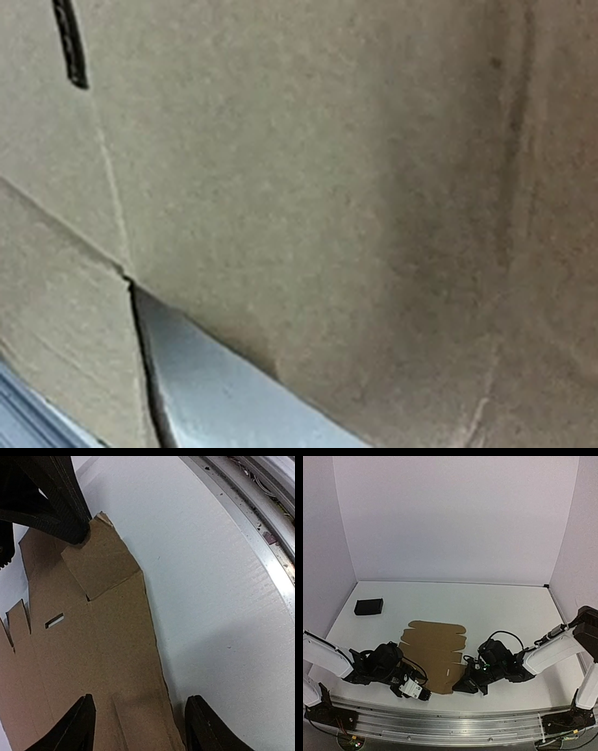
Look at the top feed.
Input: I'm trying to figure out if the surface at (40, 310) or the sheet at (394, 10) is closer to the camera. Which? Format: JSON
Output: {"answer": "sheet at (394, 10)"}
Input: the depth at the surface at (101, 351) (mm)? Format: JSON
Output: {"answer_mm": 130}
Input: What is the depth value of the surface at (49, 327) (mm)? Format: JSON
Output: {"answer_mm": 143}
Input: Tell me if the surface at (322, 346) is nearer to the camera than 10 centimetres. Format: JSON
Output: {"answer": true}
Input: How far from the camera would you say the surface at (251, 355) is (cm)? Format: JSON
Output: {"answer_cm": 9.1}
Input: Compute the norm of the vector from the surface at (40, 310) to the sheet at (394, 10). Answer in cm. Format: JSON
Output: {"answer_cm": 11.4}
